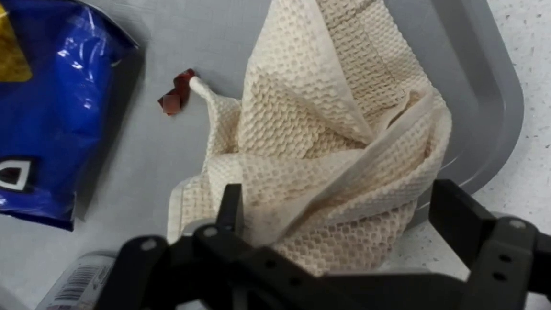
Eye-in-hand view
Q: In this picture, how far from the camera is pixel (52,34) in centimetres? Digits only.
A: 16.7
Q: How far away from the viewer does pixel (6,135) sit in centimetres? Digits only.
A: 17.5
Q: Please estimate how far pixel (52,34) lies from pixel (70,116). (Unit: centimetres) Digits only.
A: 4.3
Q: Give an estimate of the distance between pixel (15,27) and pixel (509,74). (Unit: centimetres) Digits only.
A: 26.2
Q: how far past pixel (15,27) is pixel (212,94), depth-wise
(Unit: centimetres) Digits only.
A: 4.5
